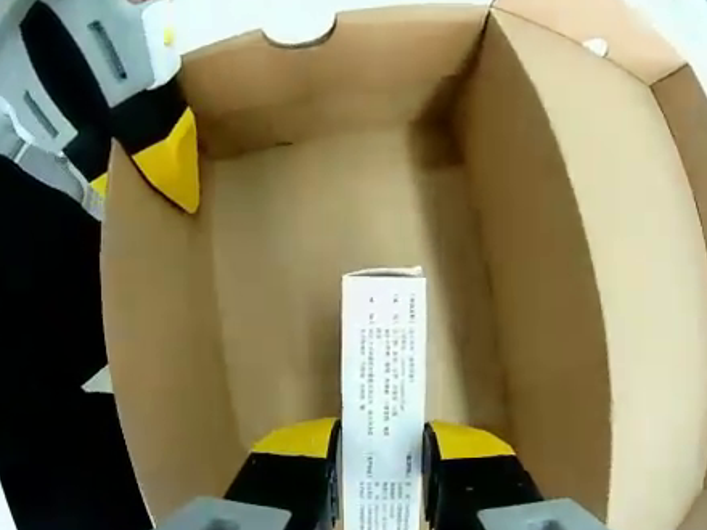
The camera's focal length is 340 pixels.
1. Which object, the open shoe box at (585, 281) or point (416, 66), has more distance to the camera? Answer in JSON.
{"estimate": "point (416, 66)"}
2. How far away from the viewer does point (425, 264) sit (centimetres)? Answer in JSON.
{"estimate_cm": 17.4}
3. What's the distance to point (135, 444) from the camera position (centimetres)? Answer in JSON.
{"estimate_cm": 8.7}
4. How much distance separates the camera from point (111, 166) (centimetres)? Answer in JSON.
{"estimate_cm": 10.0}
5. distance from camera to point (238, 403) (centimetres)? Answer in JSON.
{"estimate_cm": 16.5}
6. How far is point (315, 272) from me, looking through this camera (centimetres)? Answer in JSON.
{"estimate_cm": 17.6}
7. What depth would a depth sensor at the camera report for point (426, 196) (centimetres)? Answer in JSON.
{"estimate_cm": 18.1}
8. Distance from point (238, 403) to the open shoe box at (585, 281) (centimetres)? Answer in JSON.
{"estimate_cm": 17.0}
